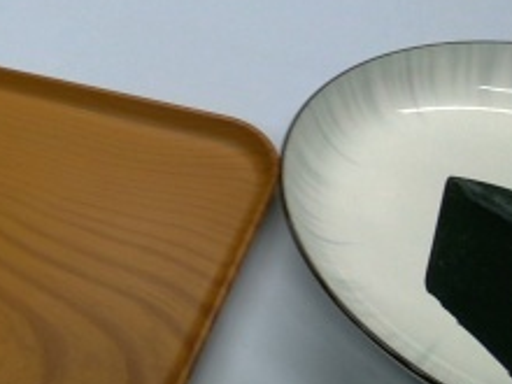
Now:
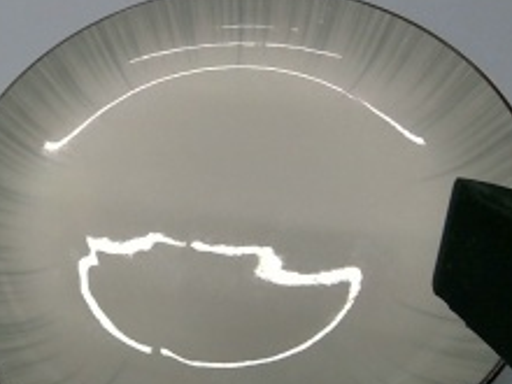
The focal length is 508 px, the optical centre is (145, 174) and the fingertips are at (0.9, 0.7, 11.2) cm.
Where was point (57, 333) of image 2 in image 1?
[374, 297]
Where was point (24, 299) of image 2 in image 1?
[332, 262]
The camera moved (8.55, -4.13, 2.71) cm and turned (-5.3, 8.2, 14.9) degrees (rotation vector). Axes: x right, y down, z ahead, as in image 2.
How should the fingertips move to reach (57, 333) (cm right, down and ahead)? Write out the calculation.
Match in image 1: (374, 297)
Lens distortion: small
Corrected for the turn = (374, 297) rotated by (5.3, -8.2, -14.9) degrees = (306, 194)
Disparity in x = 306 - 57 = 249 px
Pixels from centre = 306 - 145 = 161 px
Depth = (focal length * move right - pixels from centre * move ahead) / disparity = (508 * 8.55 - 161 * 2.71) / 249 = (4343.4 - 436.31) / 249 = 3907.09 / 249 = 15.7 cm
Right of the camera = (x - centre x) * depth / focal length = (57 - 145) * 15.7 / 508 = -2.7 cm
Down from the camera = (y - centre y) * depth / focal length = (333 - 174) * 15.7 / 508 = 4.9 cm
From the fingertips = (right, down, depth) - fingertips = (-2.7, 4.9, 15.7) - (0.9, 0.7, 11.2) = (-3.6, 4.2, 4.5) cm
Is that point where the fingertips would close? no
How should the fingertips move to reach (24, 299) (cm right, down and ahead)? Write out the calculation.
Match in image 1: (332, 262)
Lens distortion: small
Corrected for the turn = (332, 262) rotated by (5.3, -8.2, -14.9) degrees = (262, 173)
Disparity in x = 262 - 24 = 238 px
Pixels from centre = 262 - 145 = 117 px
Depth = (focal length * move right - pixels from centre * move ahead) / disparity = (508 * 8.55 - 117 * 2.71) / 238 = (4343.4 - 317.07) / 238 = 4026.33 / 238 = 16.9 cm
Right of the camera = (x - centre x) * depth / focal length = (24 - 145) * 16.9 / 508 = -4.0 cm
Down from the camera = (y - centre y) * depth / focal length = (299 - 174) * 16.9 / 508 = 4.2 cm
From the fingertips = (right, down, depth) - fingertips = (-4.0, 4.2, 16.9) - (0.9, 0.7, 11.2) = (-4.9, 3.5, 5.7) cm
Is that point where the fingertips would close? no
